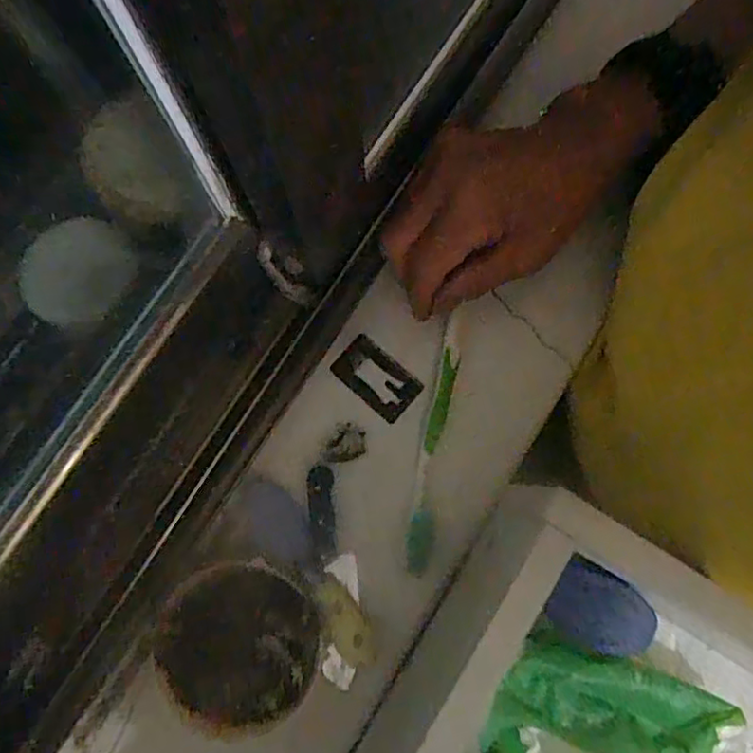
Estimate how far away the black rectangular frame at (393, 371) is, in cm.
36.0
